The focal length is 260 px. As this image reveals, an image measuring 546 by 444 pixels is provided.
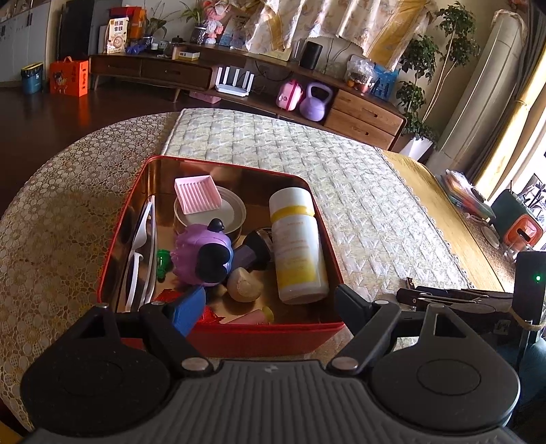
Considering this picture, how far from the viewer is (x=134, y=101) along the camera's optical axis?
4.955 feet

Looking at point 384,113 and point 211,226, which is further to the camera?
point 384,113

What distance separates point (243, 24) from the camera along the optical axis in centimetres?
140.2

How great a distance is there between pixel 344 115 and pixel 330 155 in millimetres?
1216

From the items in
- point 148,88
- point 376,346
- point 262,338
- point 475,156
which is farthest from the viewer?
point 148,88

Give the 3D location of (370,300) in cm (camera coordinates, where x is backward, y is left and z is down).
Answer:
(-27.0, -11.5, 8.3)

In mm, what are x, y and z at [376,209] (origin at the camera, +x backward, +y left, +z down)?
(-416, -183, -32)

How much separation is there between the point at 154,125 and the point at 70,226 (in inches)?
10.73

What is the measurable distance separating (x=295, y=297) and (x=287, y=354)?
5.0 cm

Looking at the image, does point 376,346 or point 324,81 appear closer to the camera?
point 376,346

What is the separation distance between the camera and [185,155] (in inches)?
14.41

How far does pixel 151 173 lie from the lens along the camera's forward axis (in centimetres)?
24.6

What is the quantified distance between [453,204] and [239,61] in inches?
63.05

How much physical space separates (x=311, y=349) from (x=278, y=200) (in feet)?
0.457

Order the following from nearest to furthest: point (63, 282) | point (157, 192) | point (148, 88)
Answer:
1. point (63, 282)
2. point (157, 192)
3. point (148, 88)

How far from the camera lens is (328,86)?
1.465m

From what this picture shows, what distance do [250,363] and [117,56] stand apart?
218.4 cm

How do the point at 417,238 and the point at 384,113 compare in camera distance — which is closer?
the point at 417,238

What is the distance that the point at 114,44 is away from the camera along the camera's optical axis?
4.414 feet

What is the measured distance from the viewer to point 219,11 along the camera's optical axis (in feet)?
4.304

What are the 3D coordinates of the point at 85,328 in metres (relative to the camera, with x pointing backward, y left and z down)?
(-0.068, 0.065, 0.035)

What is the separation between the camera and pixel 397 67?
1.380 meters

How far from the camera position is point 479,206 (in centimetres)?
57.0
